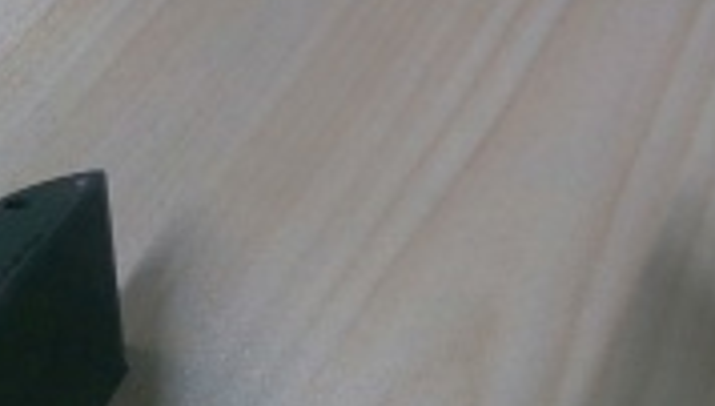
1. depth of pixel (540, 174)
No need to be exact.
12 cm.
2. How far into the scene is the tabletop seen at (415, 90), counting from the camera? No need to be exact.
12 cm.
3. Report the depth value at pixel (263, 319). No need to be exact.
11 cm.
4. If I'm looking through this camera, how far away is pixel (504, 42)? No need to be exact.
13 cm.
